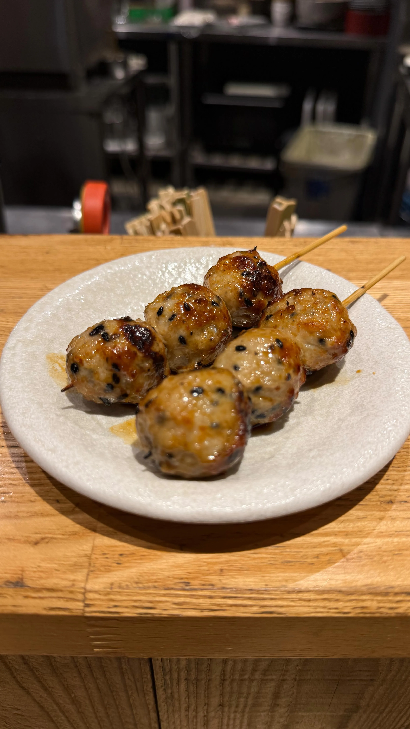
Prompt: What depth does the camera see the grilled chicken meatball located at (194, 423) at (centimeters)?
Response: Close to 27.4cm.

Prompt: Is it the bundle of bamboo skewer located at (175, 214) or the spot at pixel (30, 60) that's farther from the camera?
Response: Probably the spot at pixel (30, 60).

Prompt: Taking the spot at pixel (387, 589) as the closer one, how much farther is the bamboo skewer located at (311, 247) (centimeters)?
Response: It's 9.6cm farther away.

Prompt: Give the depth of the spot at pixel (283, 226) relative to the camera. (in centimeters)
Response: The depth is 48.2cm.

